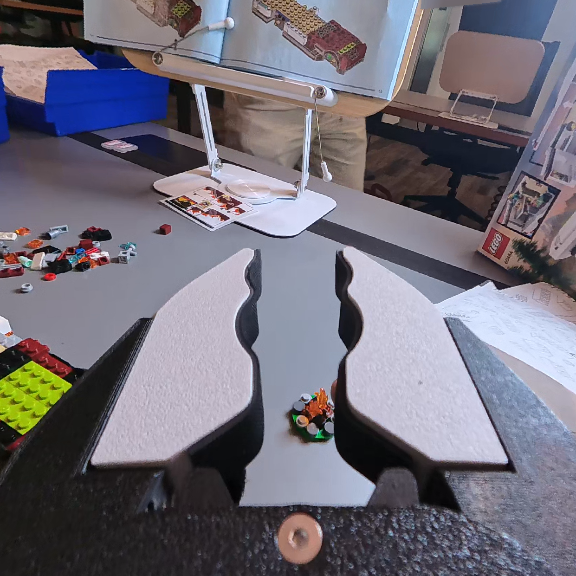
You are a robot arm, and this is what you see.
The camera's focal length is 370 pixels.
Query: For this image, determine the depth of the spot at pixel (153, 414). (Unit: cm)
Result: 7.2 centimeters
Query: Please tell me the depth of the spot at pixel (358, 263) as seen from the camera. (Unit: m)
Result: 0.116 meters
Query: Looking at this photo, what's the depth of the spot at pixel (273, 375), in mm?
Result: 272 millimeters
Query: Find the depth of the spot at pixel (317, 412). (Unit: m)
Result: 0.238 meters
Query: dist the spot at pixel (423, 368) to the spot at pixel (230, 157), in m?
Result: 0.657 meters
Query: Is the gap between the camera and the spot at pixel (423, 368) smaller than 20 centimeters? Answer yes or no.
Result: Yes
